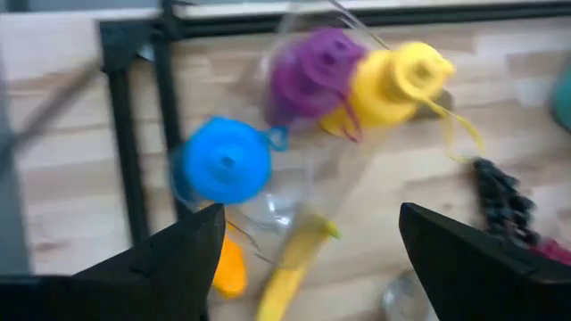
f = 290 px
do i go right to grab the dark grapes at [501, 204]?
Yes.
How far do you have to raise or lower the gripper, in its own frame, to point straight at the banana at [290, 273]?
Down by 20.3 cm.
Along the tool's pointing axis, how far past the tip is the dark grapes at [501, 204]?
28.0 cm.
Forward gap along the tool axis between gripper tips and the banana at [290, 273]?
20.2 cm.
